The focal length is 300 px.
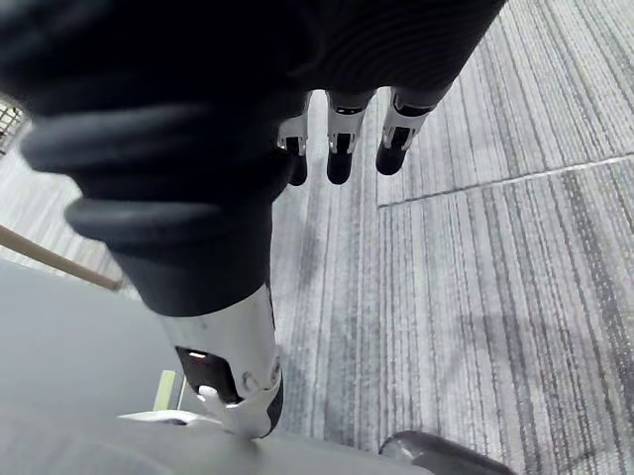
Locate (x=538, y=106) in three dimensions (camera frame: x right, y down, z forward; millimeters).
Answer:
(258, -160, 334)

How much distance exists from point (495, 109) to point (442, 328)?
27.3 centimetres

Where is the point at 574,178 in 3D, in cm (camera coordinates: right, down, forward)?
(25.5, -6.7, 28.6)

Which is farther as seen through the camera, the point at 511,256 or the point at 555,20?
the point at 555,20

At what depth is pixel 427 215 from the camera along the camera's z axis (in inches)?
13.82

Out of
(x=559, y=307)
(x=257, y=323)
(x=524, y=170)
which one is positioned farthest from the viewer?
(x=524, y=170)

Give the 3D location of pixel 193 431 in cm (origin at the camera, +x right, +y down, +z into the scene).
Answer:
(-3.7, 6.0, 9.7)

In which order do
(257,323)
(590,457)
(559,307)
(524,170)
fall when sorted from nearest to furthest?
1. (257,323)
2. (590,457)
3. (559,307)
4. (524,170)

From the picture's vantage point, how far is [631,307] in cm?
22.9

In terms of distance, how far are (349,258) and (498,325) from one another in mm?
175

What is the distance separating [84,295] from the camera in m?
0.218

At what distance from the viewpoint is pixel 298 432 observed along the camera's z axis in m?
0.323

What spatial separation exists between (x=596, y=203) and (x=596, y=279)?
73 mm

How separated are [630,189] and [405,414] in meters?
0.285

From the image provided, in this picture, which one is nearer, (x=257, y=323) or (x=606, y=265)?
(x=257, y=323)

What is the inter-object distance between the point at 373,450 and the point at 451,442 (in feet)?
0.231

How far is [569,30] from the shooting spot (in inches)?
13.81

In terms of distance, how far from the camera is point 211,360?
2.37 inches

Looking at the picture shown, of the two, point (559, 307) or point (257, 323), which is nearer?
point (257, 323)

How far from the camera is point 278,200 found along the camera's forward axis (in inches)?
20.05

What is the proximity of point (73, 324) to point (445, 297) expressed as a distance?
0.317m

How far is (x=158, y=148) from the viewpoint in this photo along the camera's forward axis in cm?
4.0

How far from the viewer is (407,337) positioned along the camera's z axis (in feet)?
1.003
